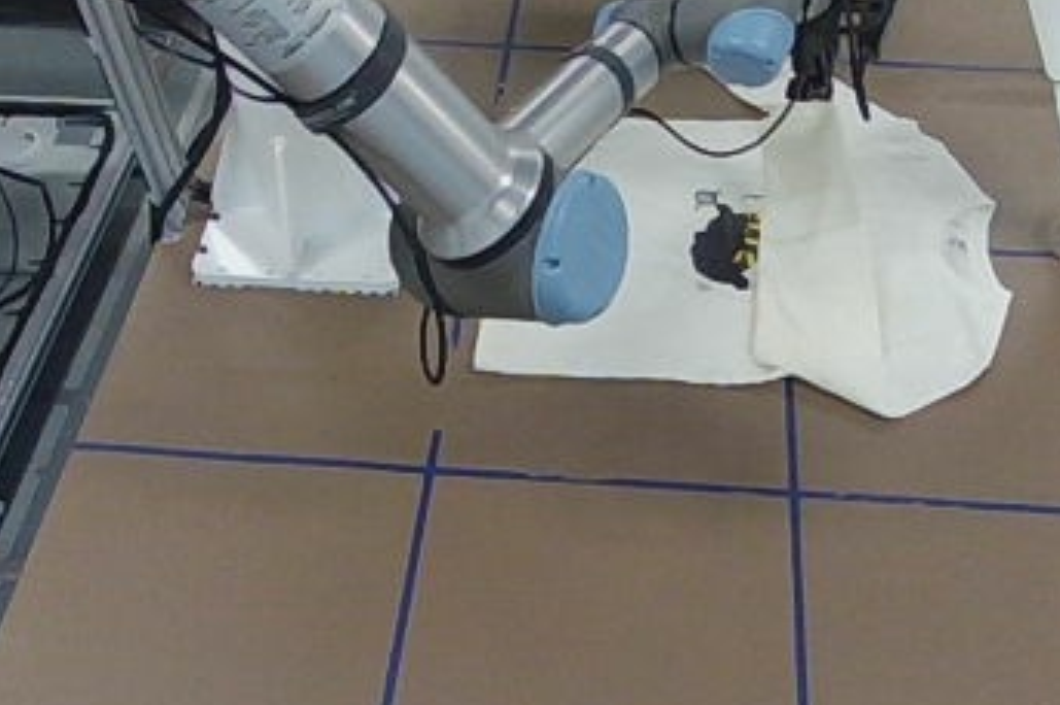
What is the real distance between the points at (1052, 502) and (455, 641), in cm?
65.9
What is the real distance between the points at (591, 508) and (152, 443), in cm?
49.7
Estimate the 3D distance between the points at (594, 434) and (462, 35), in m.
0.80
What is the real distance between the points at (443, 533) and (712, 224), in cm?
57.9
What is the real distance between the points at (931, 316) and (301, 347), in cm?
76.5
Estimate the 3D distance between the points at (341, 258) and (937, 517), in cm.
79.0
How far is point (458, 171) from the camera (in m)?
0.79
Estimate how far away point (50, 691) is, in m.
1.11
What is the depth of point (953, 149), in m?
1.58
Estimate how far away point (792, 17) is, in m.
1.08
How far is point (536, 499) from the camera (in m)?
1.24
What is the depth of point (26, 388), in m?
2.35
